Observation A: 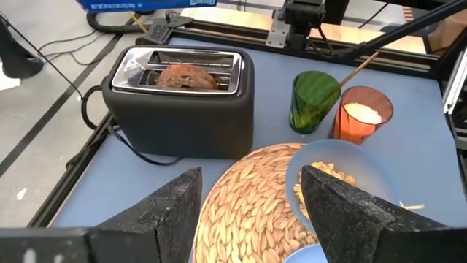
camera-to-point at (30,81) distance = 167.8 centimeters.
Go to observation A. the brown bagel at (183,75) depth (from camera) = 33.5 centimeters.
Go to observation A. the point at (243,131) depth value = 39.4 centimeters.
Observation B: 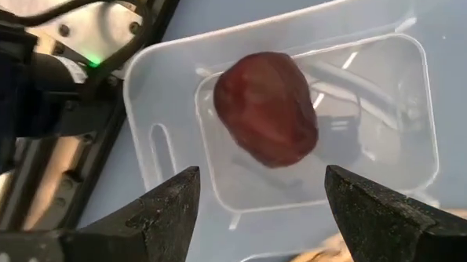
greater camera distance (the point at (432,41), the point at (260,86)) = The point at (432,41).
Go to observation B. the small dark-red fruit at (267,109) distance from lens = 13.6 centimeters.
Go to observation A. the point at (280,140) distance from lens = 49.7 centimeters.
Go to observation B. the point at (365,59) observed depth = 17.8 centimeters.
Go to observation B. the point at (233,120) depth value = 14.5 centimeters.
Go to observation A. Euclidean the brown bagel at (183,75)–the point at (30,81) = 196.3 centimeters.
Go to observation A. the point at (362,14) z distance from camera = 175.9 centimeters.
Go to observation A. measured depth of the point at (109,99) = 34.9 centimeters.
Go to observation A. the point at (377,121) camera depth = 42.5 centimeters.
